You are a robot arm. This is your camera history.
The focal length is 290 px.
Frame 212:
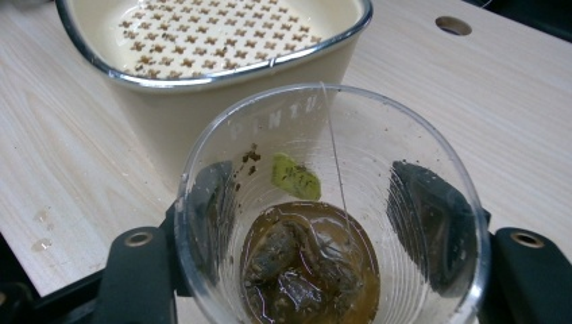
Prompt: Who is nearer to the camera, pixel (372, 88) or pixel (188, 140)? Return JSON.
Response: {"value": "pixel (188, 140)"}

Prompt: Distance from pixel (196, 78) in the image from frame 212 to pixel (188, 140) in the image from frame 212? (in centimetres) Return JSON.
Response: {"value_cm": 4.0}

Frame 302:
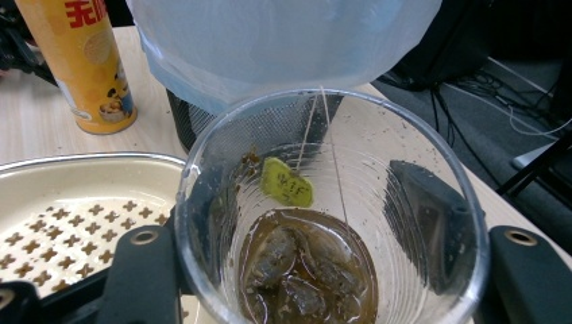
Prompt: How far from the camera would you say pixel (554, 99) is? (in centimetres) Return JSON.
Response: {"value_cm": 169.6}

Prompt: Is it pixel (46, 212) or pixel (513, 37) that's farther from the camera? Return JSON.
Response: {"value": "pixel (513, 37)"}

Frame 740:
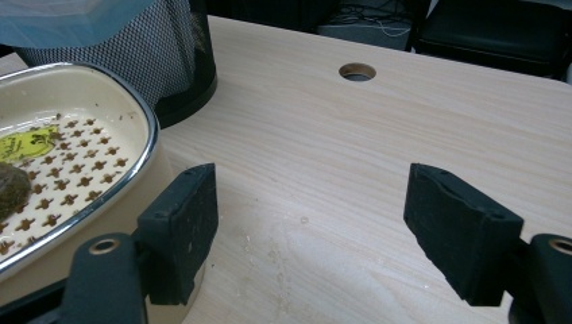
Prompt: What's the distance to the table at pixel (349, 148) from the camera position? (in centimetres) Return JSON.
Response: {"value_cm": 29.9}

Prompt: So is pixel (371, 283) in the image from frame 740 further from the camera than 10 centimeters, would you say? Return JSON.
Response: {"value": true}

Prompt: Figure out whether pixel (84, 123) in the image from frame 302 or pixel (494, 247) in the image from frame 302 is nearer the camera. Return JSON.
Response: {"value": "pixel (494, 247) in the image from frame 302"}

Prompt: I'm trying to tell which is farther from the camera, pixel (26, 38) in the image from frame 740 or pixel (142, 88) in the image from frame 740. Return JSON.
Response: {"value": "pixel (142, 88) in the image from frame 740"}

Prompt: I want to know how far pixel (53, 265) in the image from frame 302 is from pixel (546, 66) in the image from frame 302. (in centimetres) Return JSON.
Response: {"value_cm": 242.9}

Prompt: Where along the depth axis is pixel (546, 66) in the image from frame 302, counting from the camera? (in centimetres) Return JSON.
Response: {"value_cm": 175.9}

